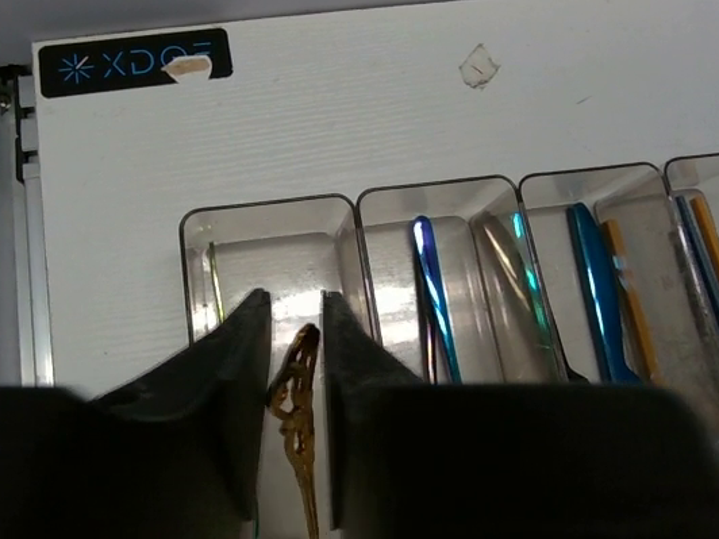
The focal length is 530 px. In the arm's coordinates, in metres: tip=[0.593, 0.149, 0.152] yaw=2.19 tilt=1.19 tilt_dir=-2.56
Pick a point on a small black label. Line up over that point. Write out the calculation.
Small black label: pixel (126, 62)
Where the gripper would land: (280, 350)
Error right in the picture ~ -0.097 m
Error up in the picture ~ 0.166 m
Picture right, in the arm's axes = (cos(yaw), sin(yaw)) = (cos(2.19), sin(2.19)) = (-0.580, 0.814)
Picture up, in the arm's axes = (-sin(yaw), cos(yaw)) = (-0.814, -0.580)
Move = error right * picture right + error up * picture up = -0.097 * (-0.580, 0.814) + 0.166 * (-0.814, -0.580) = (-0.079, -0.175) m
Target = tip + move = (0.593, 0.149) + (-0.079, -0.175) = (0.514, -0.026) m
Length of the move = sqrt((-0.079)**2 + (-0.175)**2) = 0.192 m
Lined up before moving (within 0.02 m)? 0.192 >= 0.02, so no
